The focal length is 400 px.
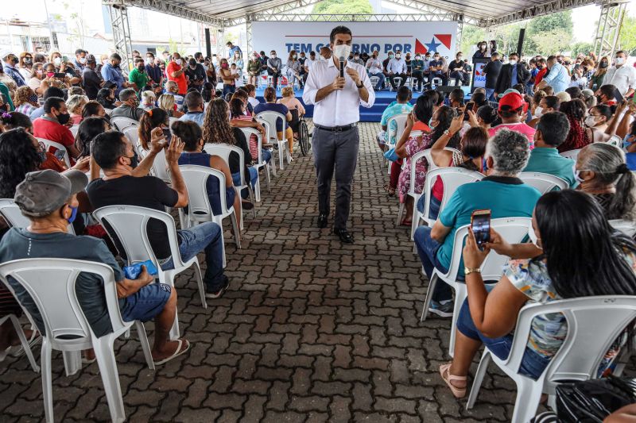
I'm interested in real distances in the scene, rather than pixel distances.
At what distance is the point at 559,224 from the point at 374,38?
63.7 feet

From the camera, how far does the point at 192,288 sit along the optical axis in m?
3.15

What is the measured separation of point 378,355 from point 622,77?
814cm

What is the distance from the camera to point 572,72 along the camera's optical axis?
11.4 m

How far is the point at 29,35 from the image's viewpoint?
33.1m

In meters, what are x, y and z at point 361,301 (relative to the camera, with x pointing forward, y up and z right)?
(2.95, -0.67, 0.32)

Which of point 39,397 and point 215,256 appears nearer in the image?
point 39,397

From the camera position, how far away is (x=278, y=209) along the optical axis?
4777 millimetres

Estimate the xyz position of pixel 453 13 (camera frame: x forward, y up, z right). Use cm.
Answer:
(2142, 1059, 722)

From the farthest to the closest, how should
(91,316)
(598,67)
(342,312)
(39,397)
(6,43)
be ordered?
(6,43)
(598,67)
(342,312)
(39,397)
(91,316)

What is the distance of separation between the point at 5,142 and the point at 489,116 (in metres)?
3.96

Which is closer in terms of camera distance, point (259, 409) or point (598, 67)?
point (259, 409)

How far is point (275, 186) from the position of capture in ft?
18.6

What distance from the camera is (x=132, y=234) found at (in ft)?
7.63

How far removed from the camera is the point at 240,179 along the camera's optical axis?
410cm

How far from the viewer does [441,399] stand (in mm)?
2082

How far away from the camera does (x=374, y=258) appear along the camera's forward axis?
3615 mm

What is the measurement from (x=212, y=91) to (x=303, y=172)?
96.0 inches

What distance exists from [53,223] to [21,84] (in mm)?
8396

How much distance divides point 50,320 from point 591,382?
7.05 feet

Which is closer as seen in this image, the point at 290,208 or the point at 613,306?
the point at 613,306

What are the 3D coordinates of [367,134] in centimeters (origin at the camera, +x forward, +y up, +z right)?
(930, 178, 115)

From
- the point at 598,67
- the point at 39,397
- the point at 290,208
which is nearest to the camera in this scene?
the point at 39,397
